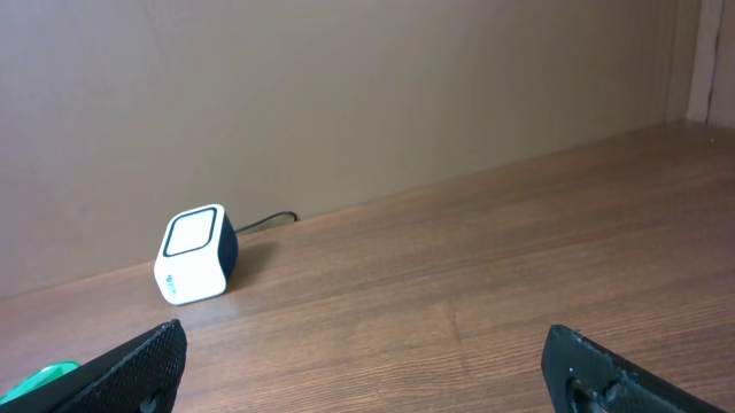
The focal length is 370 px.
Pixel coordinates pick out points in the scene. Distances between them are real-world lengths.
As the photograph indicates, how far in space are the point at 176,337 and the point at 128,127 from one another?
587mm

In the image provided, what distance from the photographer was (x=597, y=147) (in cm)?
58.7

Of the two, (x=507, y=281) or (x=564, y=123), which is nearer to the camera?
(x=507, y=281)

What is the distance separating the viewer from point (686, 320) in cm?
28.1

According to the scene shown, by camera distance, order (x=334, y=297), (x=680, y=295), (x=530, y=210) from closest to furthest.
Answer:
(x=680, y=295)
(x=334, y=297)
(x=530, y=210)

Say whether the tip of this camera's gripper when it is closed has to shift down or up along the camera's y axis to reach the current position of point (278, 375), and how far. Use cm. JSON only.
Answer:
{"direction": "down", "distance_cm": 12.2}

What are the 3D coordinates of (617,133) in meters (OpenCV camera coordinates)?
(0.415, -0.117, 0.605)

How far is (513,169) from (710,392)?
40.6 cm

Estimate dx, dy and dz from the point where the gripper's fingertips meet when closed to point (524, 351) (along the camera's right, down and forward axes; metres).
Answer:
(0.128, 0.082, 0.201)

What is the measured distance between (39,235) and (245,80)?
45.7 centimetres

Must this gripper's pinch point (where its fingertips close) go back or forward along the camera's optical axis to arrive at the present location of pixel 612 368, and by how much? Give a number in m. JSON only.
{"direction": "back", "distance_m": 0.025}

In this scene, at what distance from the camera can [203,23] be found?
20.03 inches

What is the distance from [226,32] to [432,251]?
409mm

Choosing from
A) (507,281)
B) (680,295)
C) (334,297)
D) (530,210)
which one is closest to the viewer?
(680,295)

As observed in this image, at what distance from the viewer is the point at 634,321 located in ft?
0.959

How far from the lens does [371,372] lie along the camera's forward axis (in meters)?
0.318

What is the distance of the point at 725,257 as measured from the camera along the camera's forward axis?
0.326 m

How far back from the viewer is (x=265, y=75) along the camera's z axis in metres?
0.542

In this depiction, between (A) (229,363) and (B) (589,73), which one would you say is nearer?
(A) (229,363)

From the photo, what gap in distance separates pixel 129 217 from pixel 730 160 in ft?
2.868

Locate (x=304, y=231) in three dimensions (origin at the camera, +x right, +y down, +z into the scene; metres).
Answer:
(-0.095, 0.042, 0.598)

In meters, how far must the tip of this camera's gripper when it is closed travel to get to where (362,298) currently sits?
0.321

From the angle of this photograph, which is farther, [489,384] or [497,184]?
[497,184]

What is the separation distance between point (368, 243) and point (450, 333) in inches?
8.02

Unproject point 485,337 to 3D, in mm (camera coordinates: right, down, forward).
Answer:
(103, 114, 317)

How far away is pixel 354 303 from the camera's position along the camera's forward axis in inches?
15.99

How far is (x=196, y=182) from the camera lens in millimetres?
607
